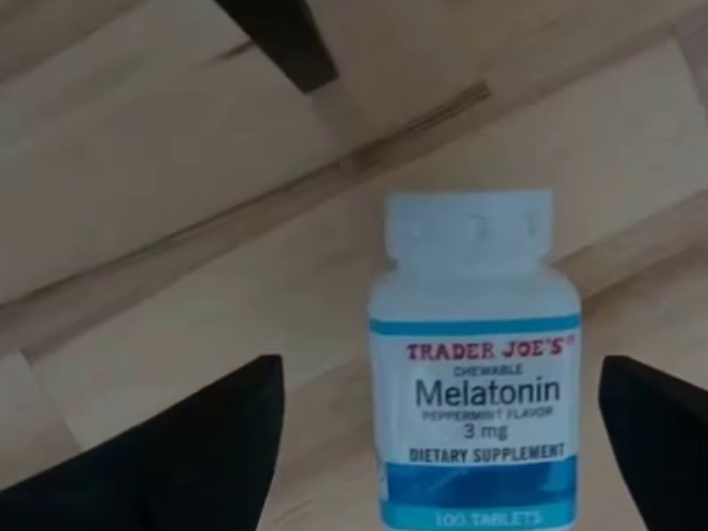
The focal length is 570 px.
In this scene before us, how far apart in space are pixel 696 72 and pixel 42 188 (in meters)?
0.181

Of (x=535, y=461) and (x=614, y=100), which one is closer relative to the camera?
(x=535, y=461)

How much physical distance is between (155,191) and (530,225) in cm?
10.2

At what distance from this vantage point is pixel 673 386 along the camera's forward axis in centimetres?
8.5

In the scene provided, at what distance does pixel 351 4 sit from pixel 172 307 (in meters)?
0.096

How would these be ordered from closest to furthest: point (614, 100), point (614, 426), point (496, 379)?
point (614, 426) → point (496, 379) → point (614, 100)

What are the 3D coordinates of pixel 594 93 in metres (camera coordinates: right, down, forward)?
(0.064, -0.046, 0.148)

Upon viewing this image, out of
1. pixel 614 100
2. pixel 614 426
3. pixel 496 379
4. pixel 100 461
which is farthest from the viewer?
pixel 614 100

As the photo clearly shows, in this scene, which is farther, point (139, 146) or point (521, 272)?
point (139, 146)

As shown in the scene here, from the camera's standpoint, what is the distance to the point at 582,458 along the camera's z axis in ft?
0.530

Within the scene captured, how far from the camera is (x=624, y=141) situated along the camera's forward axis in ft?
0.488

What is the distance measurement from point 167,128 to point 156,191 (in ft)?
0.057

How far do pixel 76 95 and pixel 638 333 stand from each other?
169 mm

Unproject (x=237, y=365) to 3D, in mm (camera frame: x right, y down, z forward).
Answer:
(-33, 29, 167)

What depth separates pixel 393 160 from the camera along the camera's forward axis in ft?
0.509

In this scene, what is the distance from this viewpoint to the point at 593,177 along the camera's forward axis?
151 millimetres

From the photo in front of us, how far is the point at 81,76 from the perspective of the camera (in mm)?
160

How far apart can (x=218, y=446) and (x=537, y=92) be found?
0.122 meters

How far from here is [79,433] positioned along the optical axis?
0.572ft

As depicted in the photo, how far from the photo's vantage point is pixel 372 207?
157mm

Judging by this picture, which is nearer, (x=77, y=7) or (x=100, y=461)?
(x=100, y=461)

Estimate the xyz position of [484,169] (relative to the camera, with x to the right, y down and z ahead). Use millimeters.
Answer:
(36, -26, 153)

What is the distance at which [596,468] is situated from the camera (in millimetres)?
162
